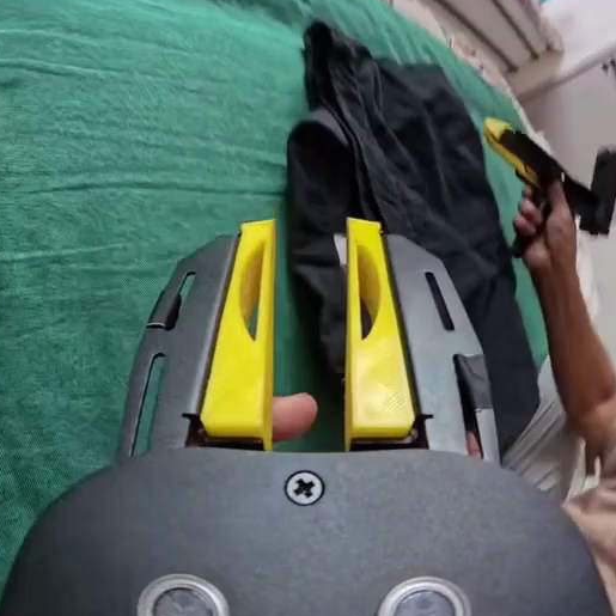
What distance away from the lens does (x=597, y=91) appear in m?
1.742

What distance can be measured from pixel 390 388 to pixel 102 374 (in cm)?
20.8

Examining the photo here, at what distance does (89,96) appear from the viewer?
0.686ft

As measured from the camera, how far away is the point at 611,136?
71.11 inches

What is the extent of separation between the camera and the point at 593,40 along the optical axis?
5.106 feet

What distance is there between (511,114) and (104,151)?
4.401 feet

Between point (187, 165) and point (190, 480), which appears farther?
point (187, 165)

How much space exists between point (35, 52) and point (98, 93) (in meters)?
0.080

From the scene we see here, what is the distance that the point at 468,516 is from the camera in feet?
0.163

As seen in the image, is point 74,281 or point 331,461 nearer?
point 331,461

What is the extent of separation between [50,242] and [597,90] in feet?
11.174

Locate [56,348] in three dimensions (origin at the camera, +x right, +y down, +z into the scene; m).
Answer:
(-0.166, 0.035, 0.192)

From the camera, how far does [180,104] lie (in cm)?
25.9

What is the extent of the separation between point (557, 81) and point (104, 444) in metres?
3.453

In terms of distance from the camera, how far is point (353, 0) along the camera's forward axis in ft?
1.505

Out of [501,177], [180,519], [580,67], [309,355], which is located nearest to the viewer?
[180,519]

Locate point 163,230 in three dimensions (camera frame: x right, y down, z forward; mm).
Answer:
(-113, -56, 244)

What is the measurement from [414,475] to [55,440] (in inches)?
9.15

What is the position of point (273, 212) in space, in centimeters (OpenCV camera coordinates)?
(-3.2, -8.7, 30.1)

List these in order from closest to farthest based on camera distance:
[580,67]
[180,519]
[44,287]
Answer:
[180,519] → [44,287] → [580,67]

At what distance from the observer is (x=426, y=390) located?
74 millimetres

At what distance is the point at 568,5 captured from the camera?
1547 mm
